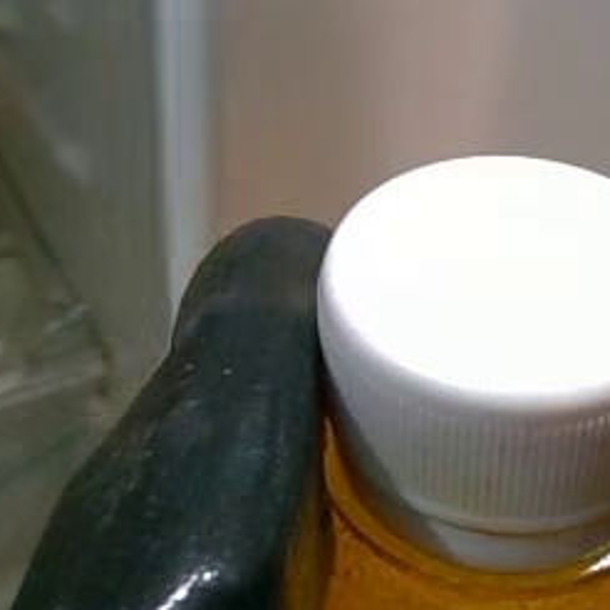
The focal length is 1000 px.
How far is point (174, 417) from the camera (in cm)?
6.3
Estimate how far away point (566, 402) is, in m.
0.063
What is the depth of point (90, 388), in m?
0.434
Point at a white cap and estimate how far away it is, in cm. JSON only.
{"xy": [514, 303], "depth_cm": 6.9}
